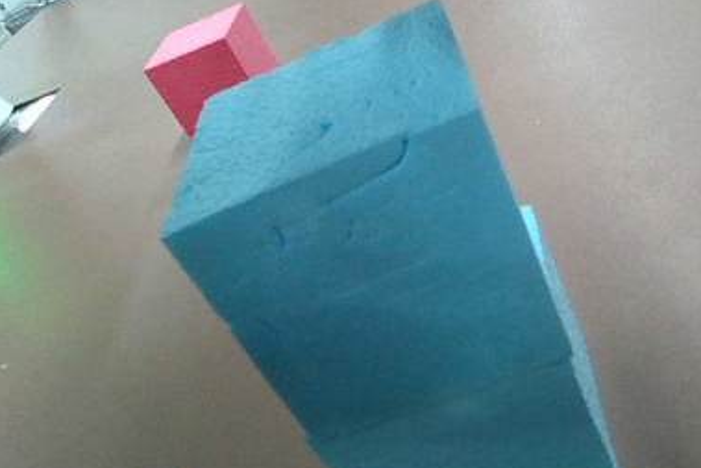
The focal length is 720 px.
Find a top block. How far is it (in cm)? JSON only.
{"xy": [348, 202], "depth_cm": 12.2}
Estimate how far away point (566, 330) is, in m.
0.159
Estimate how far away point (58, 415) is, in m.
0.304
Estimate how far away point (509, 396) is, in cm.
15.5
